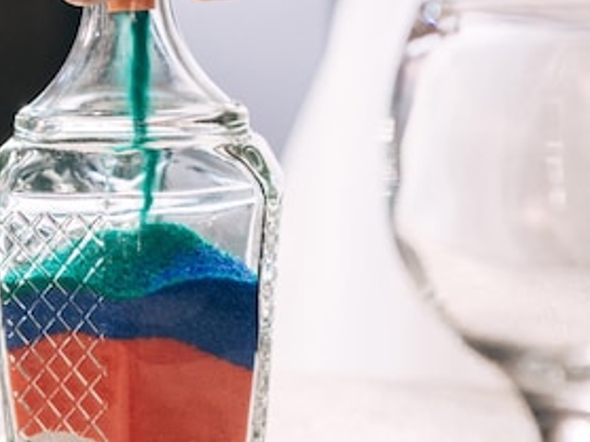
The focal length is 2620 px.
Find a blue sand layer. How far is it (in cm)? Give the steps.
Position in the image: (138, 292)
Opposite edges: (1, 288), (256, 297)
Span in the image = √((256 - 1)² + (297 - 288)²) = 255 px
Actual span ≈ 8.0 cm
Distance = focal length × actual span / span in the image = 2620 × 8.0 / 255 = 82.2 cm
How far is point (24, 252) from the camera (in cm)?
84.1
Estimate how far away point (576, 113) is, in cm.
64.7
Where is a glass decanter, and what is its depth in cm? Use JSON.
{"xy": [134, 303], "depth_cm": 80.8}
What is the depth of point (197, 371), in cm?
81.8
